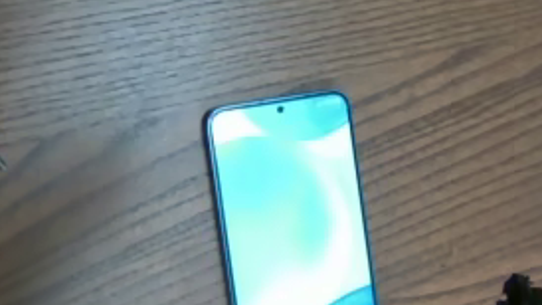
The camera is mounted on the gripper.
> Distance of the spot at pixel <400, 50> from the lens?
350 millimetres
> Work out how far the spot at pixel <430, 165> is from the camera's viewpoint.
360 millimetres
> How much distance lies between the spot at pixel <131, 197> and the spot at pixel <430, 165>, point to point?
162 millimetres
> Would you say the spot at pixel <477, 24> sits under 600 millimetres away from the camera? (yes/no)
yes
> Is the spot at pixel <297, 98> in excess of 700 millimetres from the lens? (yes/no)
no
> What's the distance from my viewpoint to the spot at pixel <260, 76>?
323 millimetres
